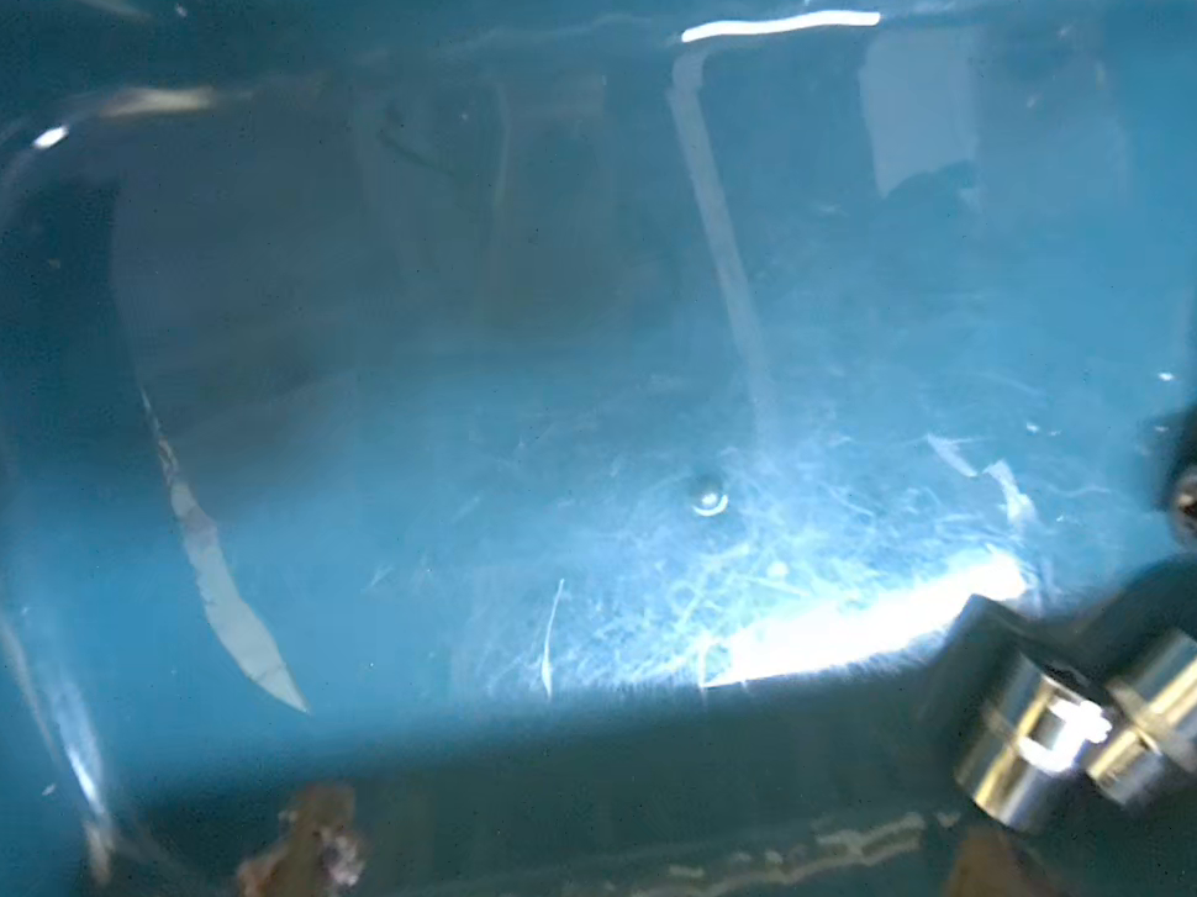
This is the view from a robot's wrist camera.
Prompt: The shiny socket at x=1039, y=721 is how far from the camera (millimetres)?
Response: Somewhere near 139 millimetres.

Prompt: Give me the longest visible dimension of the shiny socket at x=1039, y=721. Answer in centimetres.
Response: Probably 2.6 centimetres.

